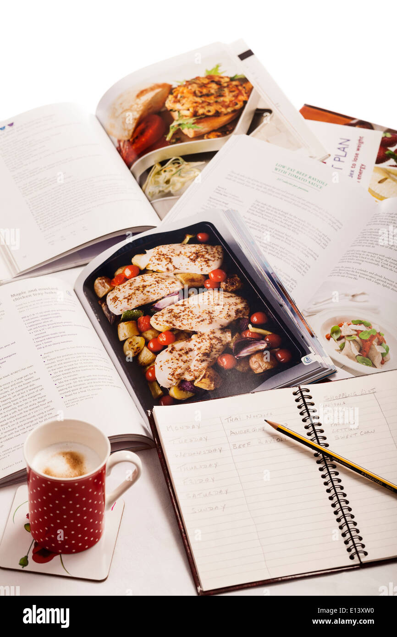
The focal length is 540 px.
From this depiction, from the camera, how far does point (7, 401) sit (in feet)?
2.19

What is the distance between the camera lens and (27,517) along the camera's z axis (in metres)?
0.59

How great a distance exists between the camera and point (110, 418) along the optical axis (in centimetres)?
66

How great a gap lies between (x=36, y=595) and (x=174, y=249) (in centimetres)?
51

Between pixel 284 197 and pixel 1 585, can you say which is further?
pixel 284 197

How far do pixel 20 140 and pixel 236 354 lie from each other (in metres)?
0.64

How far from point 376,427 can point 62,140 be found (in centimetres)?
78

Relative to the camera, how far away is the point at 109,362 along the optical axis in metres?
0.75

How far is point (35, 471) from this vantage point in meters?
0.50

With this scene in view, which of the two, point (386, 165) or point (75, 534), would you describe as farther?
point (386, 165)

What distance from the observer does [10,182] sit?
3.22 ft

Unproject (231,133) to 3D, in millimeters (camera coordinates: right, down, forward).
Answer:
(65, -365, 1066)

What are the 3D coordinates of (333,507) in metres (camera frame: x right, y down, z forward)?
(0.15, 0.21, 0.60)

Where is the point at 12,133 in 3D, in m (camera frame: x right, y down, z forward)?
(-0.37, -0.36, 1.06)

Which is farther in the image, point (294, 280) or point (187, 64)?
point (187, 64)

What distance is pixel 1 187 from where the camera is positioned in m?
0.97

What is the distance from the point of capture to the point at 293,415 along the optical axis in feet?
2.16

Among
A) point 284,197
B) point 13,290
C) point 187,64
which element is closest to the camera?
point 13,290

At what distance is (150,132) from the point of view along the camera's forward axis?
1065 mm

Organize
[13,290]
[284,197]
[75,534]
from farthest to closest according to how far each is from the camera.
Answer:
[284,197]
[13,290]
[75,534]

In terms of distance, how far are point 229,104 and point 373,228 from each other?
0.41 metres

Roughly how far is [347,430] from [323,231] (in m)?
0.39

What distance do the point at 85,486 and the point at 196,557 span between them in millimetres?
149
